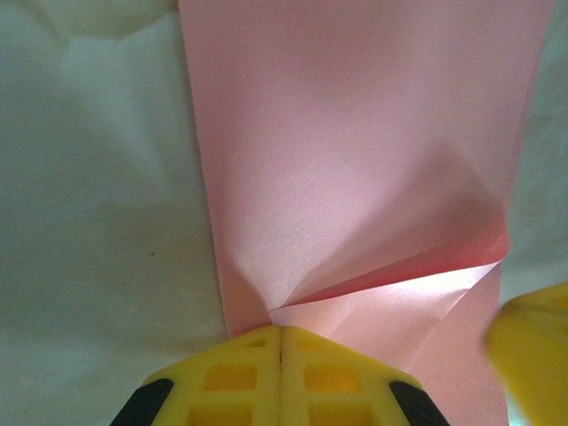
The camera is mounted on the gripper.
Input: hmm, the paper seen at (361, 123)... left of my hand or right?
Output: Should be right.
